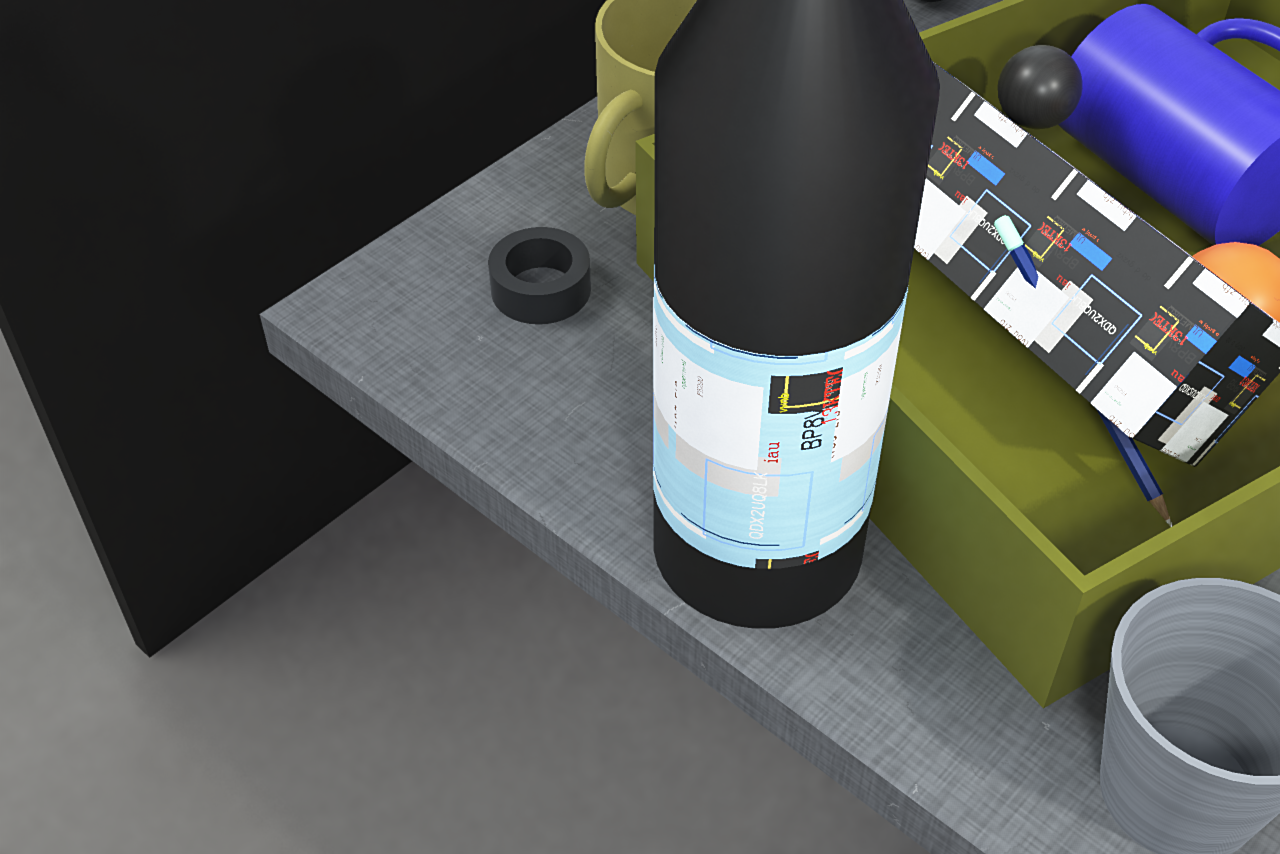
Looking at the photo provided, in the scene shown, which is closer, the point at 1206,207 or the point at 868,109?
the point at 868,109

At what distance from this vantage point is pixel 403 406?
27.91 inches

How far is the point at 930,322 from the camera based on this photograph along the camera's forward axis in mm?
740

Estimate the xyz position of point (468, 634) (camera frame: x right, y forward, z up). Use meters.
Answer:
(-0.148, 1.351, -0.179)

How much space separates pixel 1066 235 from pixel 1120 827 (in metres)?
0.242

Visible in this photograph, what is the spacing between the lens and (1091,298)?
64.1 cm

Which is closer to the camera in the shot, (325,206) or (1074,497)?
(1074,497)

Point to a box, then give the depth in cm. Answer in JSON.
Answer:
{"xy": [1091, 283], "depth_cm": 64.3}

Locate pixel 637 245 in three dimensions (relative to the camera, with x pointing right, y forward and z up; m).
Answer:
(-0.001, 0.763, 0.089)

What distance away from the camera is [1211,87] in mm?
741

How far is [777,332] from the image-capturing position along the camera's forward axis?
0.504 m

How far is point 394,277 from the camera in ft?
2.516

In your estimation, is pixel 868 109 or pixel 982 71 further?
pixel 982 71

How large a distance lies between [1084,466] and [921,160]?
24.7 centimetres

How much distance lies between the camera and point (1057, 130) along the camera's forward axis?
83.8cm

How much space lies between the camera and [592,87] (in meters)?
1.398

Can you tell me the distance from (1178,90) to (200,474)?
0.827 m

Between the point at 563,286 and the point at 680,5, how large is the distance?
0.562 feet
